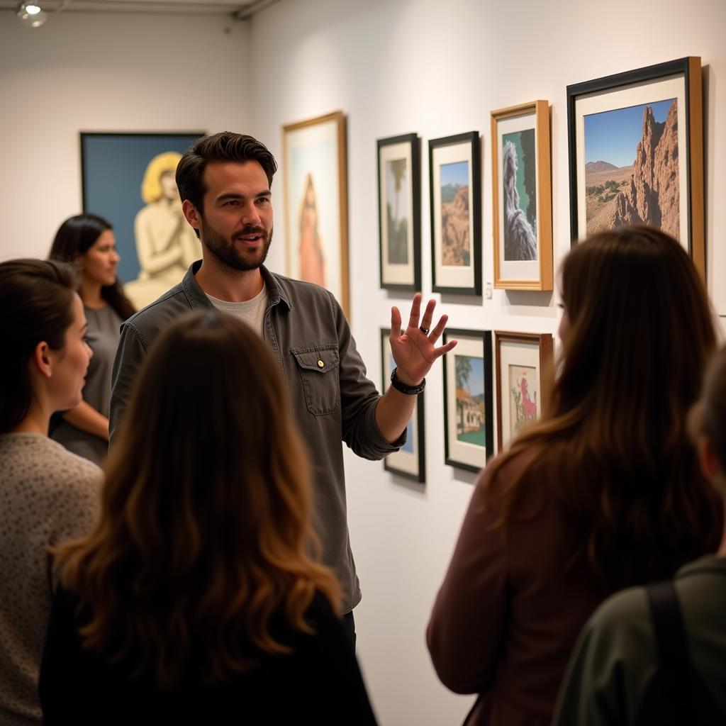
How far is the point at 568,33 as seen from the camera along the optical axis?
312 cm

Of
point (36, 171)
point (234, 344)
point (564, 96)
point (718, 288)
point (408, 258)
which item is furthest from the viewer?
point (36, 171)

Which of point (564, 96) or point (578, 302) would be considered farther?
point (564, 96)

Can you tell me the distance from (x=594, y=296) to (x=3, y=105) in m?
4.94

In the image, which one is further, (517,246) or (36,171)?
(36,171)

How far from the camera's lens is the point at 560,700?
1302 millimetres

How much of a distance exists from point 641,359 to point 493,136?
2133 millimetres

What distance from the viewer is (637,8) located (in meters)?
2.81

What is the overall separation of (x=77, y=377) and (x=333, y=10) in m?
3.48

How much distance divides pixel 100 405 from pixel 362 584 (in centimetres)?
152

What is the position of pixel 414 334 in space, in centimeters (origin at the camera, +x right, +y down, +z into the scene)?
(13, -7, 261)

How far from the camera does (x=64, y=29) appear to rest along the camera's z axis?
5695mm

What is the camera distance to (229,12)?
593cm

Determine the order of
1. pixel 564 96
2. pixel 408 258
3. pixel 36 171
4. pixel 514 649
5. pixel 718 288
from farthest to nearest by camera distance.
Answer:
pixel 36 171 > pixel 408 258 > pixel 564 96 > pixel 718 288 > pixel 514 649

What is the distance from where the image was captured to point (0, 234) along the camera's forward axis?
5.70 meters

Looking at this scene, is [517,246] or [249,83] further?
[249,83]

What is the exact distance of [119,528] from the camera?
132 centimetres

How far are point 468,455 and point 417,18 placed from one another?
1736 mm

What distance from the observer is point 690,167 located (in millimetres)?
2561

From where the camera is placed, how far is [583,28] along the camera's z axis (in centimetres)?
305

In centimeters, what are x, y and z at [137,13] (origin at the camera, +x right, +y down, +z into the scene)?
(-129, -199, 581)

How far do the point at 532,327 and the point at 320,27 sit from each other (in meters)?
2.32

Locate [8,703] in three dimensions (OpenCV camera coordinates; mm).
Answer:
(-598, 576, 1725)
